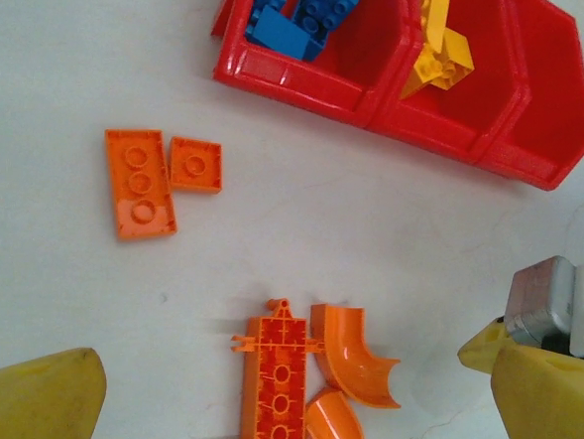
The actual distance between the spot at pixel <157, 402> and the spot at pixel <469, 10> is close to 417 millimeters.
The distance from the camera to the spot at pixel <252, 100> is 287 millimeters.
Seen from the camera, the spot at pixel <489, 333> lies at a depth of 258 millimeters.
Measured from the camera, the spot at pixel <157, 402> is 210 millimeters away.
